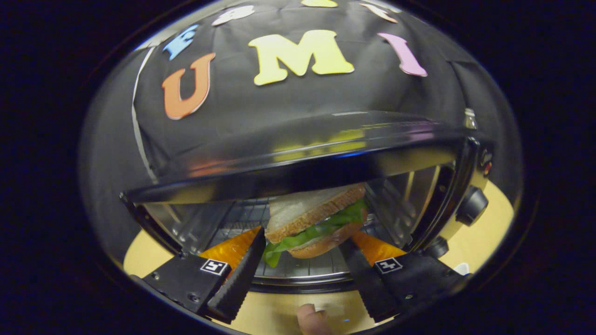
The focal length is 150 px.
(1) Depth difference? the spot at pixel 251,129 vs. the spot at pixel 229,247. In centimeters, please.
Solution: It's 39.6 cm farther away.
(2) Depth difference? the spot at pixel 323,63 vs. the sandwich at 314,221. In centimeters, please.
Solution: It's 29.5 cm farther away.
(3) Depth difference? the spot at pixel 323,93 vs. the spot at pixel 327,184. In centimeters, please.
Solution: It's 37.2 cm farther away.
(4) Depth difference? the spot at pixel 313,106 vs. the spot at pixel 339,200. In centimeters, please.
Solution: It's 36.2 cm farther away.
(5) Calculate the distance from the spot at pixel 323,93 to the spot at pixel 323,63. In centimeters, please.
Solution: Straight line: 14.5 cm.
